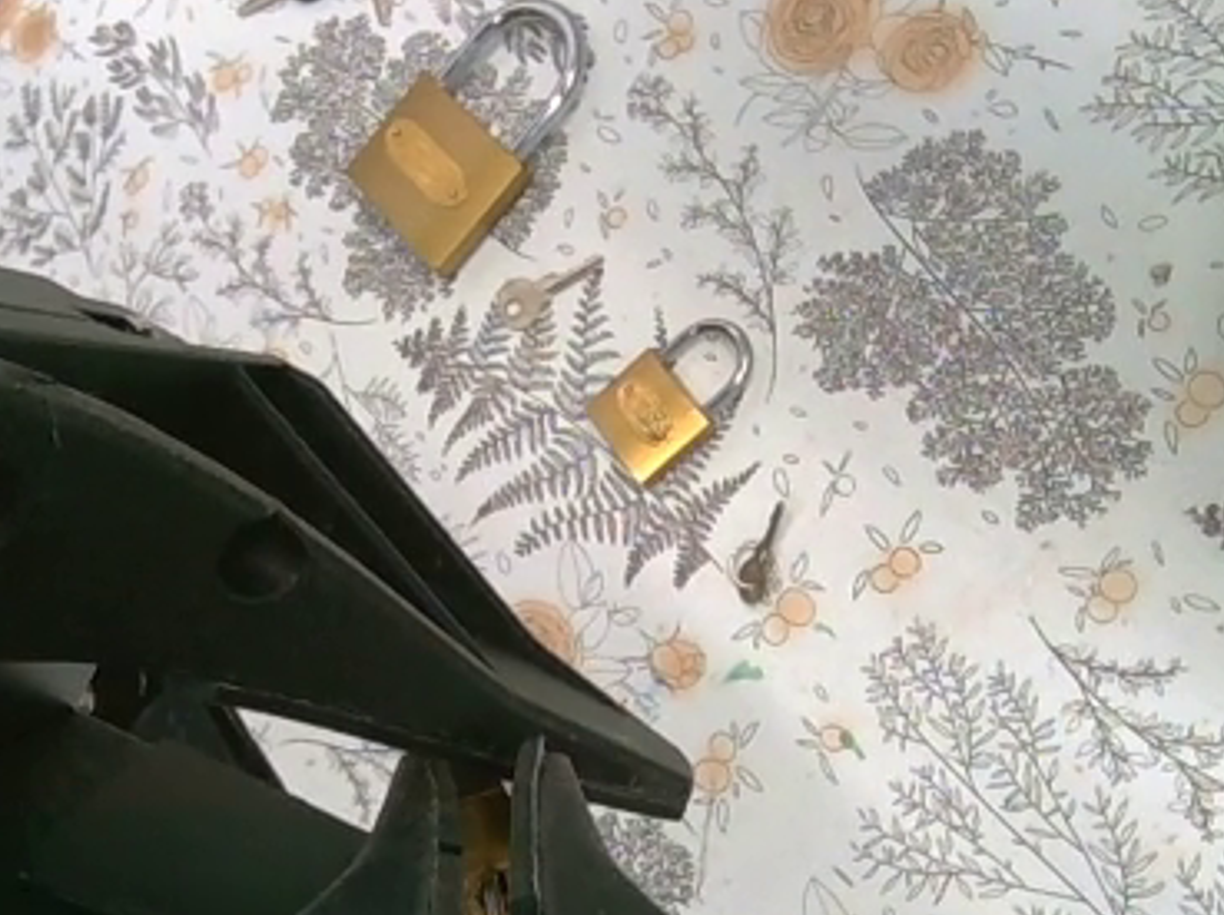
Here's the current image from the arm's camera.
Q: Compute the real length of the padlock at (436, 170). (in cm) Reply in plain English.
A: Approximately 10.0cm.
Q: How far from the camera would you say the small key at (519, 303) is? (in cm) Reply in plain English.
A: I'd estimate 48.1cm.
Q: At what distance from the camera does the padlock at (436, 170) appear? (in cm) Reply in plain English.
A: That's 48.7cm.
